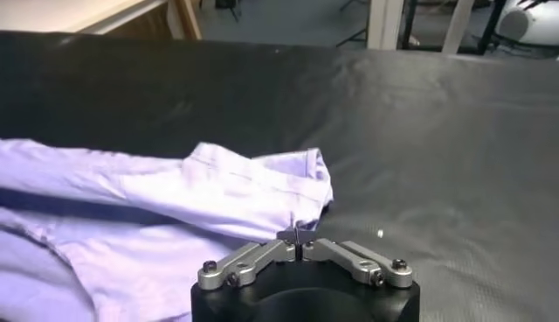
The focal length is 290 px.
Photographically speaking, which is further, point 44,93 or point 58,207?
point 44,93

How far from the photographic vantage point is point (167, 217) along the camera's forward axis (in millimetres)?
286

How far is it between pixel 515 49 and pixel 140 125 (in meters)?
2.746

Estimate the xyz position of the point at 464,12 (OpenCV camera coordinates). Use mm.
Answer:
(766, -641, 1193)

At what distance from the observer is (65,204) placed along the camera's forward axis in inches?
12.18

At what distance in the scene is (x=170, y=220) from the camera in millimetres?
282

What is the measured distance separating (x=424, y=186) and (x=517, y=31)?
8.666 feet

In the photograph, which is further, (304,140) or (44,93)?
(44,93)

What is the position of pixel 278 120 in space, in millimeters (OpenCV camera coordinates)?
(-5, -61, 388)

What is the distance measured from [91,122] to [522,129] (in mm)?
575

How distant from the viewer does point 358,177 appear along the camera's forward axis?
303mm

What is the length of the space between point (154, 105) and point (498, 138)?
1.525 ft

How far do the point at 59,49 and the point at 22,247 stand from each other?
0.572 m

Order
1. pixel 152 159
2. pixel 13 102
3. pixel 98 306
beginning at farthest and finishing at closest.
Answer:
1. pixel 13 102
2. pixel 152 159
3. pixel 98 306

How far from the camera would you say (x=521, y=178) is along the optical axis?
0.284 m

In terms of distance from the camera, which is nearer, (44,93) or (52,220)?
(52,220)

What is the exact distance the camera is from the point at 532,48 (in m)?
2.143

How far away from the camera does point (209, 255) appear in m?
0.269

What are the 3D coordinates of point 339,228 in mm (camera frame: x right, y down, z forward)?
(53, 57, 262)

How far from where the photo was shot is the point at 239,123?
1.280 ft

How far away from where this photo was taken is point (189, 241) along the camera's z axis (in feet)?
0.905

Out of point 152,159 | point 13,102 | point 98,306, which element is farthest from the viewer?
point 13,102

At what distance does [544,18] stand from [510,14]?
0.204 metres
